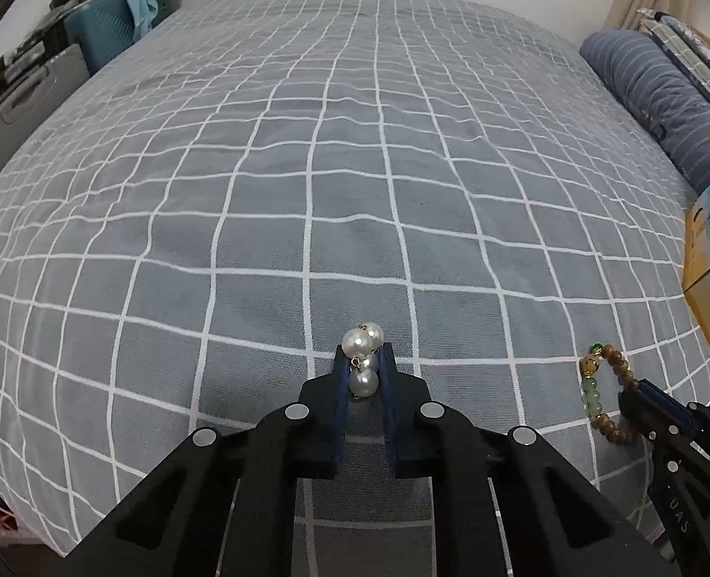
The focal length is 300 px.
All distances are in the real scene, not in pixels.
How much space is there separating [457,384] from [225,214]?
0.149 metres

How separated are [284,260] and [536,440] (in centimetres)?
12.8

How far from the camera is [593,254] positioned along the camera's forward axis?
0.531 feet

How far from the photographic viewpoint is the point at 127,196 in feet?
0.527

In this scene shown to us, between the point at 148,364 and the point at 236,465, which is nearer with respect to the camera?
the point at 236,465

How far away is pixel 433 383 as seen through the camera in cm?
12.1

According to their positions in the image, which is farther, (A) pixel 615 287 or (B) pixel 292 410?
(A) pixel 615 287

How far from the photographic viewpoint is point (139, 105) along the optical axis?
24.3 centimetres

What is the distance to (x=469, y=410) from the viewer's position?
0.115 metres

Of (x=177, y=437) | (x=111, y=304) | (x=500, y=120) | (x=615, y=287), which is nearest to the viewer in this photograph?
(x=177, y=437)

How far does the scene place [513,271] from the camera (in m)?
0.152

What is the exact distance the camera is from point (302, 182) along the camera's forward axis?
17.0 cm

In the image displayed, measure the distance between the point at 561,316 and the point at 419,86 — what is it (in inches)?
10.59

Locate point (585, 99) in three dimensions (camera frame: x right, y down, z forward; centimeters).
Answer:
(50.3, -41.5, 40.7)

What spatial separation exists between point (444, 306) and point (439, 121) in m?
0.178

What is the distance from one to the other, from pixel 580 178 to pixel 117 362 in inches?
14.23

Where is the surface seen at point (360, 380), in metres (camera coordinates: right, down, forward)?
(0.002, 0.035, 0.110)

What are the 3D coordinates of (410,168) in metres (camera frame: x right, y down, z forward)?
(0.036, -0.078, 0.182)

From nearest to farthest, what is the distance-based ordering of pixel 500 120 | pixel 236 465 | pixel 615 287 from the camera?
pixel 236 465, pixel 615 287, pixel 500 120

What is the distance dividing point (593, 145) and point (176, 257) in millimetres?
450

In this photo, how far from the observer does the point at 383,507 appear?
9.3 centimetres

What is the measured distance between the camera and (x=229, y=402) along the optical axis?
11.0 centimetres

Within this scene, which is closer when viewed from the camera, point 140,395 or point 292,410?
point 292,410
